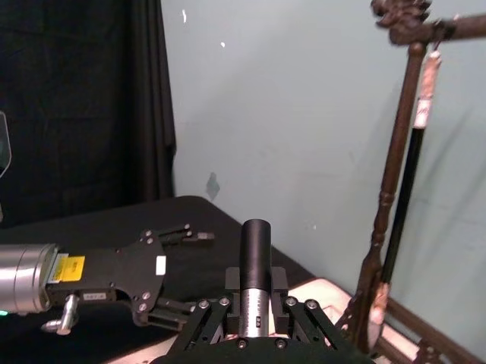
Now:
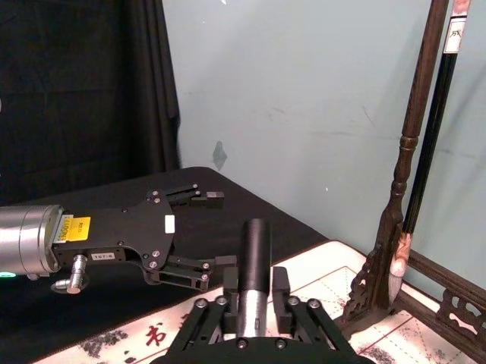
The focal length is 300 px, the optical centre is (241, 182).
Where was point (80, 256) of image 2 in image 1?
[72, 296]
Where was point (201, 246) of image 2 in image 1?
[190, 280]
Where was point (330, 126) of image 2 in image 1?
[319, 168]
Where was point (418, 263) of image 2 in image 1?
[396, 312]
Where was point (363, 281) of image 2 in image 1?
[345, 325]
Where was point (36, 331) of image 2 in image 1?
out of view
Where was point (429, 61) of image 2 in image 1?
[403, 129]
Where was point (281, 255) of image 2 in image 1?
hidden
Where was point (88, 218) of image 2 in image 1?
[82, 258]
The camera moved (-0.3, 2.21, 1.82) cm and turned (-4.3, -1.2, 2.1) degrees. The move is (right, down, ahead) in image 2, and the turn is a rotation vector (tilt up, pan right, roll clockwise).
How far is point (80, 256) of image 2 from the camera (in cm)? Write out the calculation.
Match in image 1: (72, 296)
Lens distortion: small
Corrected for the turn = (72, 296) rotated by (4.3, 1.2, -2.1) degrees = (88, 276)
Shift in y = 276 - 256 = 20 px
Pixels from centre = 276 - 182 = 94 px
Depth = (focal length * move down - pixels from centre * move ahead) / shift = (300 * 2.21 - 94 * 1.82) / 20 = (663 - 171.08) / 20 = 491.92 / 20 = 24.6 cm
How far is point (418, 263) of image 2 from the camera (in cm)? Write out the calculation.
Match in image 1: (396, 312)
Lens distortion: small
Corrected for the turn = (396, 312) rotated by (4.3, 1.2, -2.1) degrees = (404, 282)
Shift in y = 282 - 263 = 19 px
Pixels from centre = 282 - 182 = 100 px
Depth = (focal length * move down - pixels from centre * move ahead) / shift = (300 * 2.21 - 100 * 1.82) / 19 = (663 - 182) / 19 = 481 / 19 = 25.3 cm
